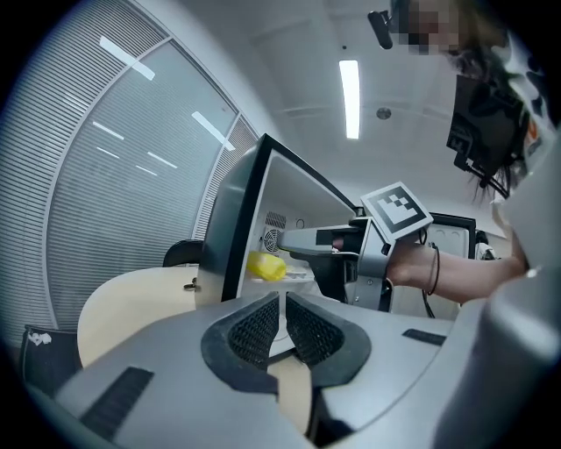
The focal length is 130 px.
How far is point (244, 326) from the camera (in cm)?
6.4
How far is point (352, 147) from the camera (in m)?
2.501
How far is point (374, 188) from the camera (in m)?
2.277
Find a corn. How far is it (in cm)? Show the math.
Pixel: (266, 266)
Edge pixels: (262, 279), (270, 254)
Apparent size = √((270 - 262)² + (279 - 254)²) = 26 px
Physical size ≈ 5.1 cm
Depth = focal length · physical size / apparent size = 130 · 5.1 / 26 = 25.5 cm
